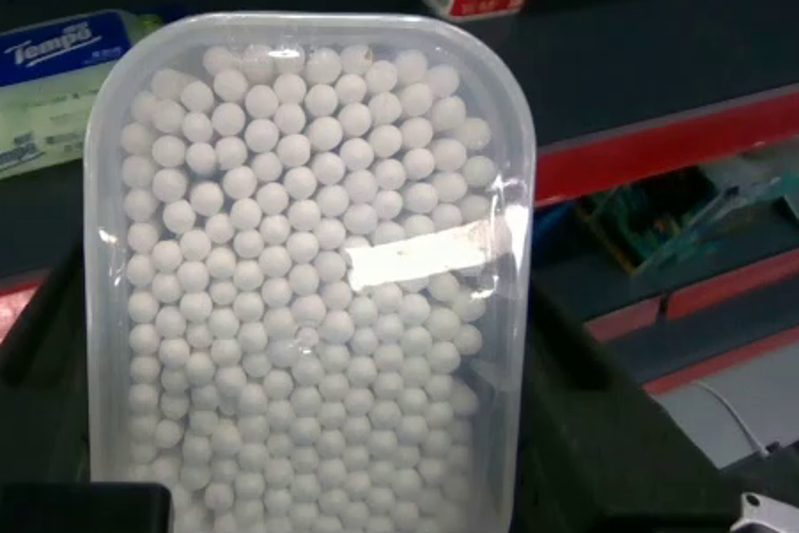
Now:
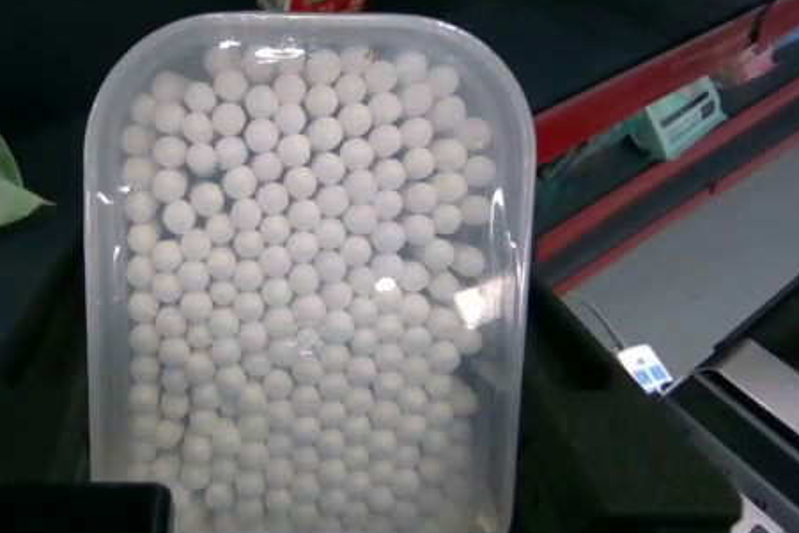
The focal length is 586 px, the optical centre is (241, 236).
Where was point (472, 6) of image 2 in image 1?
[628, 19]
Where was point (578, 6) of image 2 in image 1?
[742, 29]
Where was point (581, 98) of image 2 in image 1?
[739, 105]
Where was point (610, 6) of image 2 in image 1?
[779, 31]
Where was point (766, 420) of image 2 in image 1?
out of view
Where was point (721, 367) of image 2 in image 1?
out of view
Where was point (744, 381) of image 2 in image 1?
out of view
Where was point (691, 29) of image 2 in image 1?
out of view
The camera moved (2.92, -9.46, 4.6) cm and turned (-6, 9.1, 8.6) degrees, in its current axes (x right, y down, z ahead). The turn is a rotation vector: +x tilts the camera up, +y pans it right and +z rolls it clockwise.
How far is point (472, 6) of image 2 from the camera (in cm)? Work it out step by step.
Match in image 1: (628, 19)
Lens distortion: small
Without the rotation = (628, 19) rotated by (6, -9.1, -8.6) degrees = (482, -80)
Disparity in y = -80 − 6 = -86 px
Pixels from centre = -80 − 236 = -316 px
Depth = (focal length × move down − pixels from centre × move ahead) / disparity = (586 × (-9.46) − (-316) × 4.6) / (-86) = (-5543.56 − (-1453.6)) / (-86) = -4089.96 / (-86) = 47.6 cm
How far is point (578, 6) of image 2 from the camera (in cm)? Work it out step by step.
Match in image 1: (742, 29)
Lens distortion: small
Without the rotation = (742, 29) rotated by (6, -9.1, -8.6) degrees = (581, -78)
Disparity in y = -78 − 6 = -84 px
Pixels from centre = -78 − 236 = -314 px
Depth = (focal length × move down − pixels from centre × move ahead) / disparity = (586 × (-9.46) − (-314) × 4.6) / (-84) = (-5543.56 − (-1444.4)) / (-84) = -4099.16 / (-84) = 48.8 cm
